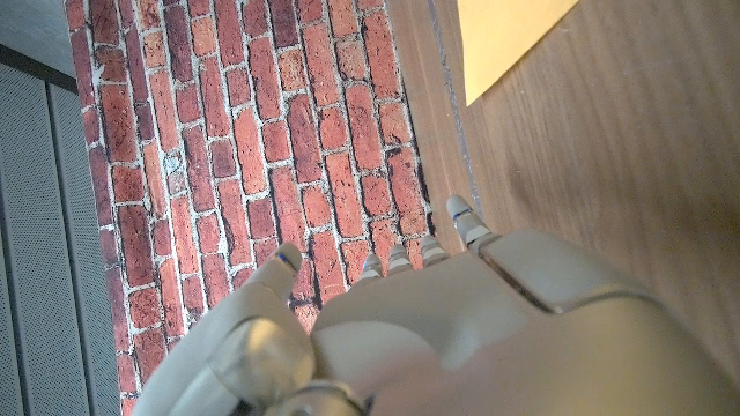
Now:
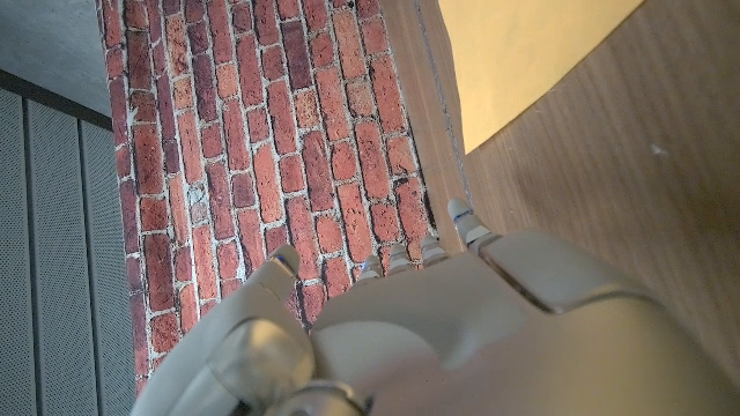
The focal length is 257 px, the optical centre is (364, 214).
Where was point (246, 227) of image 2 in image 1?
[227, 198]
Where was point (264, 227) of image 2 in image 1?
[246, 198]
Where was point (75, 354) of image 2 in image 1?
[58, 329]
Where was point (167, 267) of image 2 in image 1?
[144, 241]
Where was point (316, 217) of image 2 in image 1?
[302, 189]
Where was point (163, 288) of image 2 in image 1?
[141, 262]
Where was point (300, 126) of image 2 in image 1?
[284, 89]
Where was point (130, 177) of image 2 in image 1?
[99, 143]
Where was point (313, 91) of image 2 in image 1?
[300, 50]
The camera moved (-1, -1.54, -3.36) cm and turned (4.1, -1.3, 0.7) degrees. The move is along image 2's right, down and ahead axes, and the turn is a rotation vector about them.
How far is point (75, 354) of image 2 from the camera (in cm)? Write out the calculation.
In image 1: (58, 329)
Lens distortion: small, but non-square pixels can throw off triangulation
Estimated depth ≈ 111.8 cm
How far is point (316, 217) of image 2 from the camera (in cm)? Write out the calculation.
In image 1: (302, 189)
Lens distortion: small
Corrected for the turn = (302, 189) rotated by (-4.1, 1.3, -0.7) degrees = (308, 208)
Parallax in y = 208 - 217 = -9 px, too small to triangulate
Estimated depth ≈ 63.4 cm
